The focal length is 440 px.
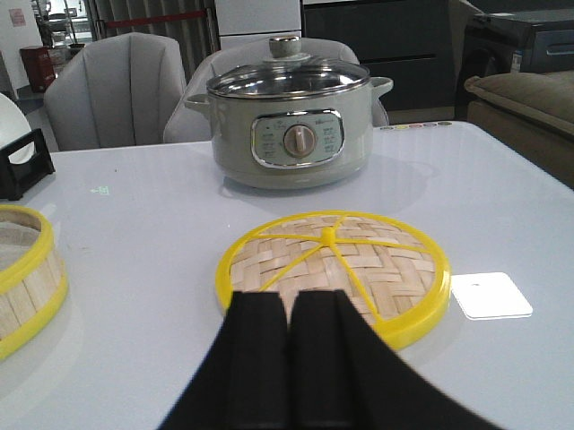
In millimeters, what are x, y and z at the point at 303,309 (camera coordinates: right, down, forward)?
(5, 25, 107)

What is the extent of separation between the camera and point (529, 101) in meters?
1.377

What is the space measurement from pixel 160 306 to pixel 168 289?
0.089 feet

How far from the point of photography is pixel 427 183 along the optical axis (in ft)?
2.065

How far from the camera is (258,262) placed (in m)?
0.421

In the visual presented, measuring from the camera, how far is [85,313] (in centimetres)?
41.9

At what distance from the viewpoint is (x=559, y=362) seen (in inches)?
12.88

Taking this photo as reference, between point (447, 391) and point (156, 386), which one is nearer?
point (447, 391)

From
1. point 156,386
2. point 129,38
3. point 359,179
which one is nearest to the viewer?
point 156,386

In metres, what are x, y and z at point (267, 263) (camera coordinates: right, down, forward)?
(-0.015, 0.056, 0.416)

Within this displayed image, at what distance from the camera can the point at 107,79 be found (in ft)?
5.082

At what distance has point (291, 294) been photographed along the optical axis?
1.223 feet

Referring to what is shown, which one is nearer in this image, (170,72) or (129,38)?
(170,72)

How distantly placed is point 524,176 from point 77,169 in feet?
2.366

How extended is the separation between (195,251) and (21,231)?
0.188m

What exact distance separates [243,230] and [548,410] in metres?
0.352

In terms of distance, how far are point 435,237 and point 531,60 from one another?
1.534 metres

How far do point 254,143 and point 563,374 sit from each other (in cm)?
40.4

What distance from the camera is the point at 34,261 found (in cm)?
39.6

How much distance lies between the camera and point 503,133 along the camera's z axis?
151.1 centimetres

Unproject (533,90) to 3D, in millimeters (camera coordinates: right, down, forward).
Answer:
(780, -357, 1396)

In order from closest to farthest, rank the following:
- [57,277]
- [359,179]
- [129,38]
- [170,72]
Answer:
1. [57,277]
2. [359,179]
3. [170,72]
4. [129,38]

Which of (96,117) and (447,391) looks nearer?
(447,391)
